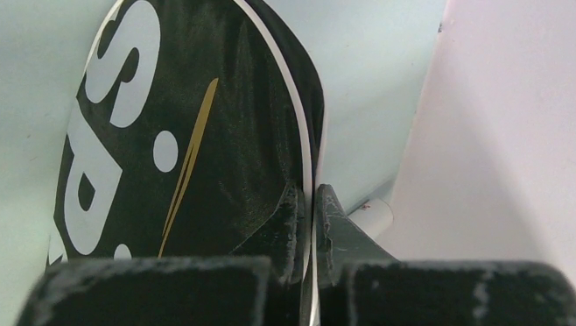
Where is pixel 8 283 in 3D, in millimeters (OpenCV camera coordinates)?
(-232, 100, 336)

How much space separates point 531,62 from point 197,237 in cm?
55.4

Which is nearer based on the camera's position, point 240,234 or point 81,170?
point 240,234

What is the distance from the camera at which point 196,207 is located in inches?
7.00

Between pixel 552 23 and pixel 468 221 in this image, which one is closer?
pixel 552 23

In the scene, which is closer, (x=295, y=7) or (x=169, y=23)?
(x=169, y=23)

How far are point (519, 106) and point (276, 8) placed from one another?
431 millimetres

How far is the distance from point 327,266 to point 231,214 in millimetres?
98

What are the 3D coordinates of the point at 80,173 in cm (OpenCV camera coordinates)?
(-13.7, 0.7, 26.0)

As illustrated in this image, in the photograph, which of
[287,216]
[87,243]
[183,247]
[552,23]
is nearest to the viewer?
[287,216]

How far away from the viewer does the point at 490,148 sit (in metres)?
0.628

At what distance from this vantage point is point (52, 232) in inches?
12.64

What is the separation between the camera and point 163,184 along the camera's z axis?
0.636ft

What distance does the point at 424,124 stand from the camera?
2.343 ft

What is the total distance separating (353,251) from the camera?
8.2 centimetres

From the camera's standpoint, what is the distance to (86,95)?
257 mm

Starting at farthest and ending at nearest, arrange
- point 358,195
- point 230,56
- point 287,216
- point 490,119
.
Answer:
point 358,195 → point 490,119 → point 230,56 → point 287,216

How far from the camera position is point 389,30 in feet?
1.626

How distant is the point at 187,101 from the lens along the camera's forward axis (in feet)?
0.586

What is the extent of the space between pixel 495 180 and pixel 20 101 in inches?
26.67

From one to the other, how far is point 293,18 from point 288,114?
26.7 cm

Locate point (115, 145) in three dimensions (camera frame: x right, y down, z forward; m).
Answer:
(-0.099, -0.011, 0.225)

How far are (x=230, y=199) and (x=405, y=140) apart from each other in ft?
2.074
